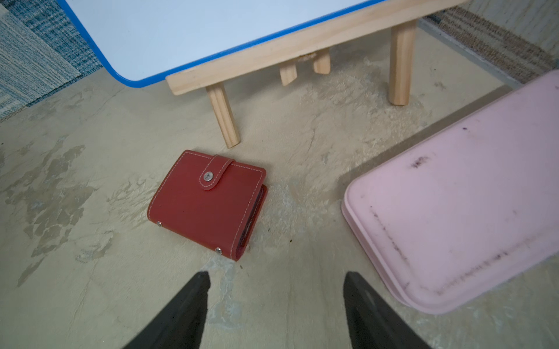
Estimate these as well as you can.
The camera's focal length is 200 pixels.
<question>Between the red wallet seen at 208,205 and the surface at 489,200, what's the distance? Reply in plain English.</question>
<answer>About 0.210 m.</answer>
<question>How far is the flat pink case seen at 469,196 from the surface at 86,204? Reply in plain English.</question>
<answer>Estimated: 0.384 m.</answer>
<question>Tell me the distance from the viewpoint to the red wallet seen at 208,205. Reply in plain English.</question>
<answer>It's about 0.185 m away.</answer>
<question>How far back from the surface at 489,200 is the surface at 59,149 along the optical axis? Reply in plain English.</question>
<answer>Roughly 0.181 m.</answer>
